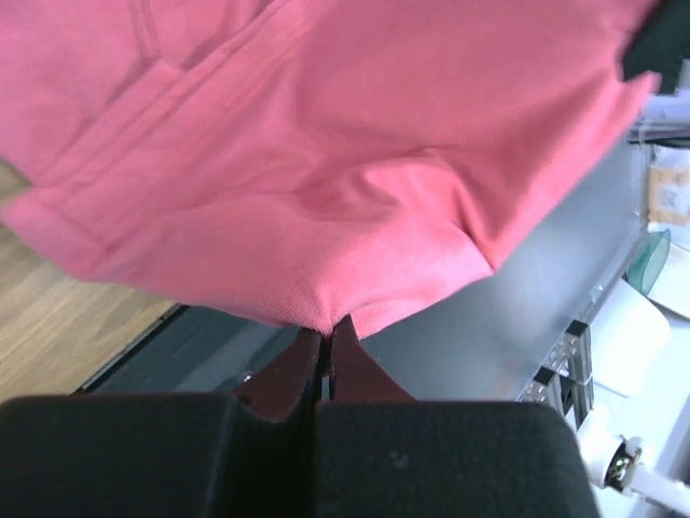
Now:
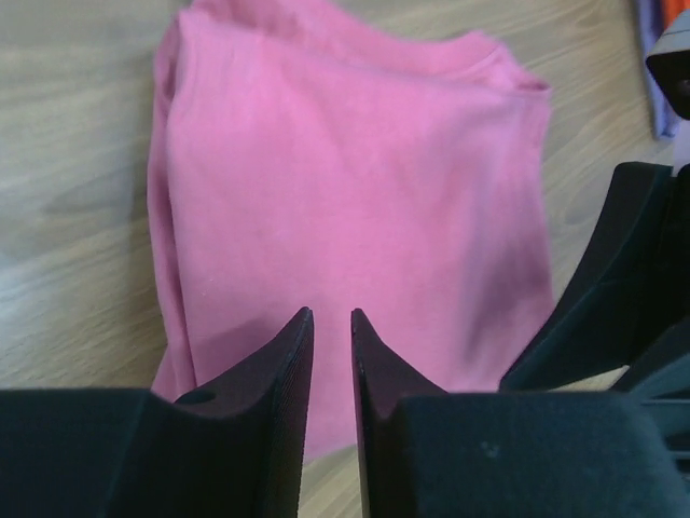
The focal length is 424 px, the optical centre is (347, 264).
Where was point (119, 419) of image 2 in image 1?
on the gripper
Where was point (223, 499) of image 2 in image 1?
on the gripper
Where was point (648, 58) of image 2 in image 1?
moved
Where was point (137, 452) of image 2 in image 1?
on the gripper
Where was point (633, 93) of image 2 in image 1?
out of view
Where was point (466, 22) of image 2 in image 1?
out of view
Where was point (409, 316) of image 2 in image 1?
out of view
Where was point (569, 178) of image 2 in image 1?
out of view
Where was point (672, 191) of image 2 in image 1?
moved
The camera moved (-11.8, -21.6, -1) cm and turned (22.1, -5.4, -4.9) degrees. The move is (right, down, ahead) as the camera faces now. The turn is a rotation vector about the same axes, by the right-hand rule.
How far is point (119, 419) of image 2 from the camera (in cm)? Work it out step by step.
Match in image 1: it moves with the camera, so can't triangulate
Depth by eye ≈ 3.3 cm
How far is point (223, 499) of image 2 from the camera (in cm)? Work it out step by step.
Match in image 1: it moves with the camera, so can't triangulate
Depth by eye ≈ 5.5 cm
